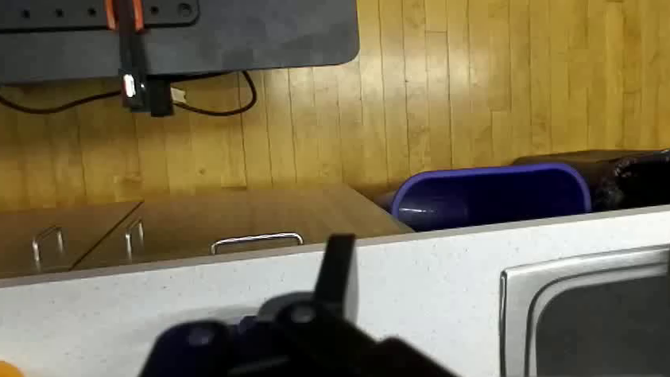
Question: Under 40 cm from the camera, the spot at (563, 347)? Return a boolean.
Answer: false

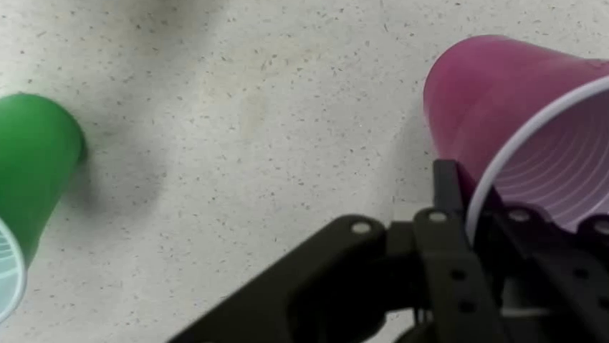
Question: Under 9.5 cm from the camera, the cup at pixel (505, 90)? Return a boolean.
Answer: false

